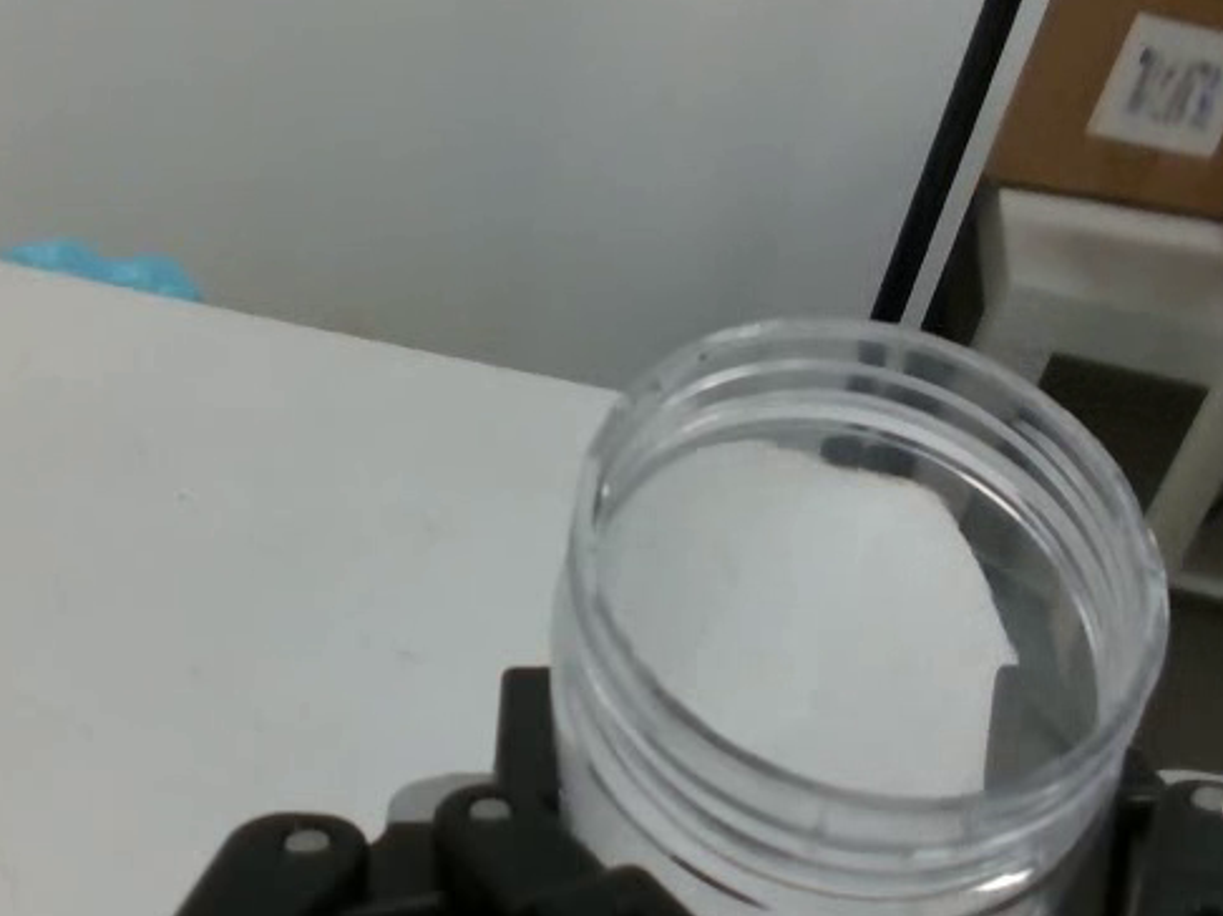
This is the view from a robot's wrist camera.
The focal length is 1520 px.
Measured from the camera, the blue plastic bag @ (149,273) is 92 cm away.
